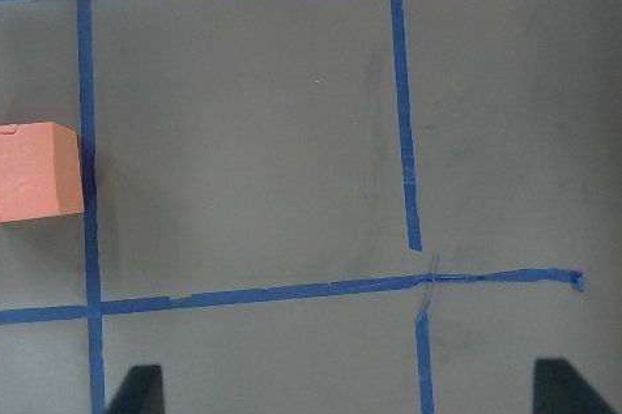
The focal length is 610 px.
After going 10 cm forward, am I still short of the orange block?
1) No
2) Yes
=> 2)
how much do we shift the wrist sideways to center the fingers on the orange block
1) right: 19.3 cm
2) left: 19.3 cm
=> 2)
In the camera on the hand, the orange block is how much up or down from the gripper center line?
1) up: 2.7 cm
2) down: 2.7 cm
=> 1)
